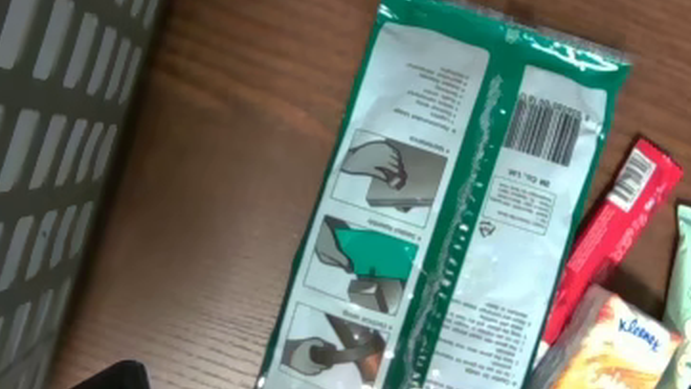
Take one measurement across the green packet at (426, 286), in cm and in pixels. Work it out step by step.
Actual span: about 13.1 cm
Edge pixels: (301, 246), (542, 324)
Apparent span = sqrt((542 - 301)^2 + (324 - 246)^2) = 253 px
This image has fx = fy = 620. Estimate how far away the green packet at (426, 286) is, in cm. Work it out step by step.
Distance = focal length * actual span / apparent span = 620 * 13.1 / 253 = 32.1 cm
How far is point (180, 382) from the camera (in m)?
0.33
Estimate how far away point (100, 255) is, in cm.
32.8
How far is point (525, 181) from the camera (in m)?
0.33
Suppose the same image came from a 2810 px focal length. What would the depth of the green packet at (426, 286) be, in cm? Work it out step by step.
Distance = focal length * actual span / apparent span = 2810 * 13.1 / 253 = 145.5 cm
